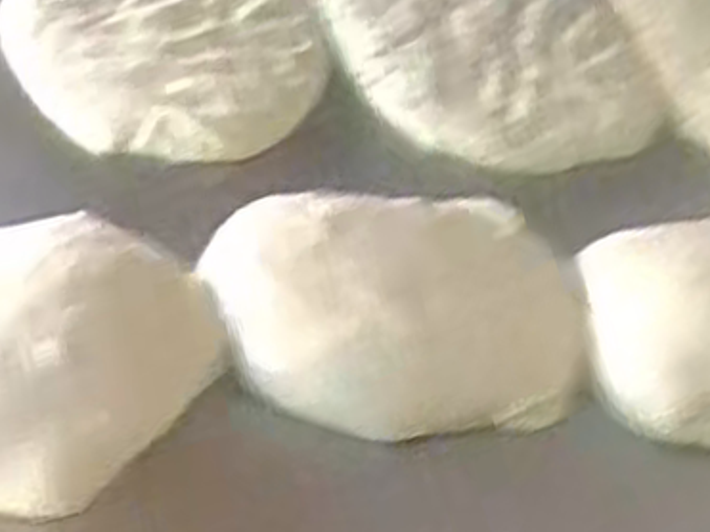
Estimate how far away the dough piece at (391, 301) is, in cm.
76.2
